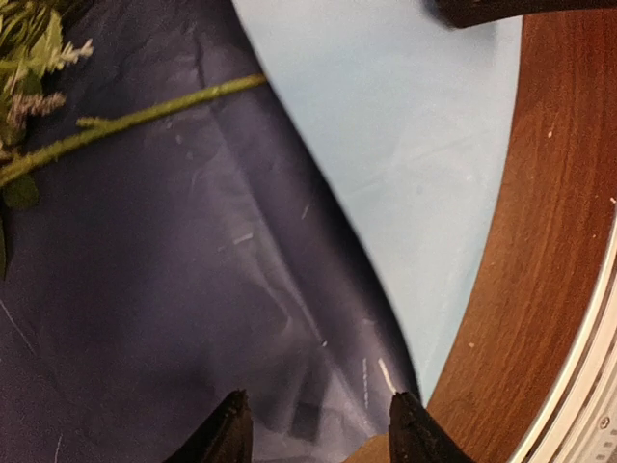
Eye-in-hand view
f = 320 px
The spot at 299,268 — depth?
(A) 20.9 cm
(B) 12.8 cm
(B) 12.8 cm
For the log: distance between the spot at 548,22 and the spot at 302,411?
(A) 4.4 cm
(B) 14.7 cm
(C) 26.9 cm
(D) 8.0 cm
(C) 26.9 cm
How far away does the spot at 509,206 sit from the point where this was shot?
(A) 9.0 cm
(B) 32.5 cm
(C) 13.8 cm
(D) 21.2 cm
(C) 13.8 cm
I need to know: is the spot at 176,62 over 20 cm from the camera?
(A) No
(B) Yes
(A) No
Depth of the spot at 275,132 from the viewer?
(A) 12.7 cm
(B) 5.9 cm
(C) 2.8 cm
(A) 12.7 cm
